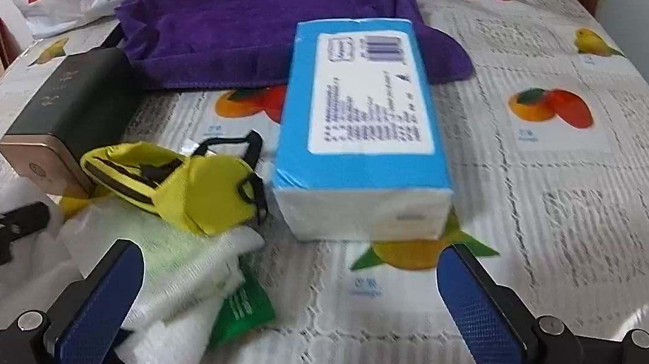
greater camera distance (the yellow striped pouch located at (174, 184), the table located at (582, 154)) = table
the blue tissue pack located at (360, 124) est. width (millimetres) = 87
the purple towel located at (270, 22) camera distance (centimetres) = 40
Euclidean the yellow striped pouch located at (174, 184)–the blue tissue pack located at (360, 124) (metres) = 0.10
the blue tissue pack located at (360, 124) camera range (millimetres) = 193
